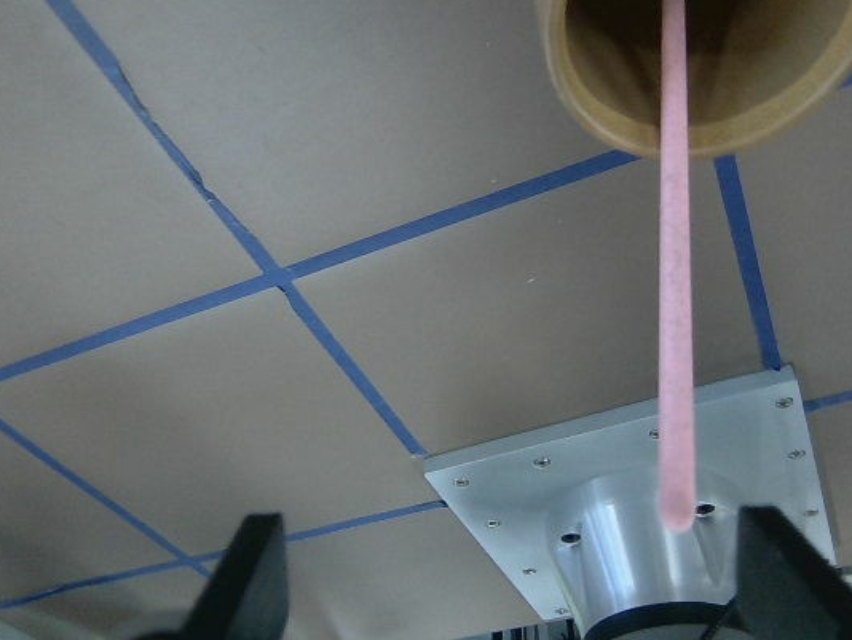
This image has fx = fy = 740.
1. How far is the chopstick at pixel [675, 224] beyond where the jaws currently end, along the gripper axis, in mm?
24 millimeters
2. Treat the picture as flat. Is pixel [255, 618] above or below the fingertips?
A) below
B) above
A
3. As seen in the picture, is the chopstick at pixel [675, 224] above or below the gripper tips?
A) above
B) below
A
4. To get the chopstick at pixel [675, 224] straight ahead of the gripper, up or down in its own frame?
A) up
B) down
A
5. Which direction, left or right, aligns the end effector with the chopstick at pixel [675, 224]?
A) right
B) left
A
